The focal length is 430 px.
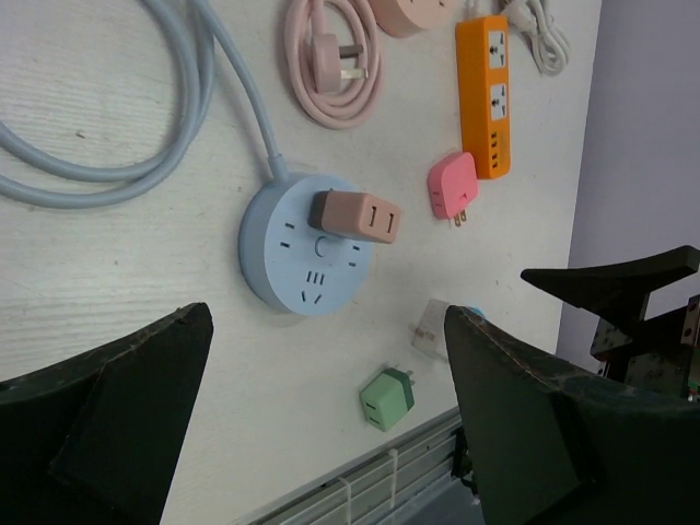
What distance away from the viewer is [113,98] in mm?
222

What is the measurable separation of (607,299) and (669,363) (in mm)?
83

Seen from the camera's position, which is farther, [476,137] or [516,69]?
[516,69]

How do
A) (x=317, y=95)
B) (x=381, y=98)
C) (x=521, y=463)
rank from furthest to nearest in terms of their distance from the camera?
(x=381, y=98)
(x=317, y=95)
(x=521, y=463)

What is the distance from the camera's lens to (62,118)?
20.8cm

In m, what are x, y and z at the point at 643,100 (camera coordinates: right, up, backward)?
(0.502, 0.277, -0.706)

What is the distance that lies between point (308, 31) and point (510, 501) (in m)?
0.293

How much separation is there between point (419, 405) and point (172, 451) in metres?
0.398

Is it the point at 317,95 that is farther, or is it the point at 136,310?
the point at 317,95

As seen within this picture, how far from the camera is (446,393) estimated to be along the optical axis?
51.7 centimetres

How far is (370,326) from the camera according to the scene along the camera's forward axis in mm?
397

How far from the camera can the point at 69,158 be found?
0.213 metres

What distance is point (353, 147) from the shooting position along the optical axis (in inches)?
13.76

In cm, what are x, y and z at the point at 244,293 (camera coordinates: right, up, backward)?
(-6.7, -1.9, -29.6)

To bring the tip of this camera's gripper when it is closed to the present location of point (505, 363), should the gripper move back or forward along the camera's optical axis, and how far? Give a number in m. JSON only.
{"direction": "back", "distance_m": 0.056}

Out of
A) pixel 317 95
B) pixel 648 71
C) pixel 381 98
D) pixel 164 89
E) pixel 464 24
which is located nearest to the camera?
pixel 164 89

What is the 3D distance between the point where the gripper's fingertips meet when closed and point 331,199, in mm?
139

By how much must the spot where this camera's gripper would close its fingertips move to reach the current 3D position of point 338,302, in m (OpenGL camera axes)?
(0.003, -0.010, -0.173)

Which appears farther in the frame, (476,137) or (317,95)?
(476,137)

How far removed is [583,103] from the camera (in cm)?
69.9

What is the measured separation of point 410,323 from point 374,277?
0.081 m

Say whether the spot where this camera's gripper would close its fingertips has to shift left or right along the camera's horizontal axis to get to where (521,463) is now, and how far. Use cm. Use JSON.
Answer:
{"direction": "right", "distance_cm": 4.1}

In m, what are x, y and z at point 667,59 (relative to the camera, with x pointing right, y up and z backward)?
(0.525, 0.333, -0.685)

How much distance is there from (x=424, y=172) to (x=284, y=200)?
196 mm

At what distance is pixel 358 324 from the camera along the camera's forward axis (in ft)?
1.262

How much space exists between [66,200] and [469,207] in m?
0.401

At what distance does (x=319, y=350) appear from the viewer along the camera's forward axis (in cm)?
35.6
